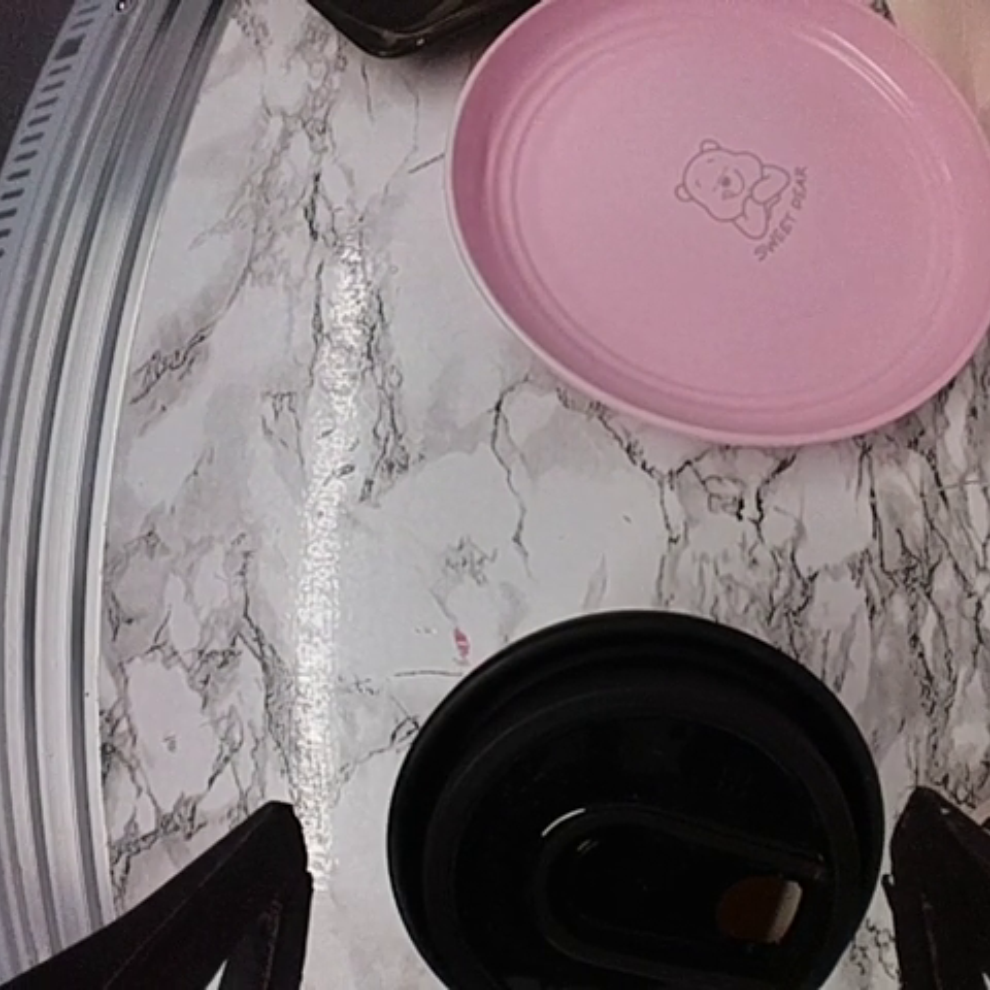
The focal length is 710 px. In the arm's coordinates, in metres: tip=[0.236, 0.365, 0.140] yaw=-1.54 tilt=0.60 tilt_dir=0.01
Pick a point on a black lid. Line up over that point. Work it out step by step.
Black lid: pixel (572, 795)
Going straight down, the gripper lands at: (600, 841)
Gap right in the image ≈ -0.005 m
Gap up in the image ≈ 0.008 m
Image right, in the arm's axes = (cos(yaw), sin(yaw)) = (cos(-1.54), sin(-1.54)) = (0.031, -1.000)
Image up, in the arm's axes = (-sin(yaw), cos(yaw)) = (1.000, 0.031)
Move = gap right × image right + gap up × image up = -0.005 × (0.031, -1.000) + 0.008 × (1.000, 0.031) = (0.008, 0.005) m
New position = tip + move = (0.236, 0.365) + (0.008, 0.005) = (0.244, 0.370) m
Distance to move = √(0.008² + 0.005²) = 0.009 m
Lined up before moving (within 0.02 m)? 0.009 < 0.02, so yes
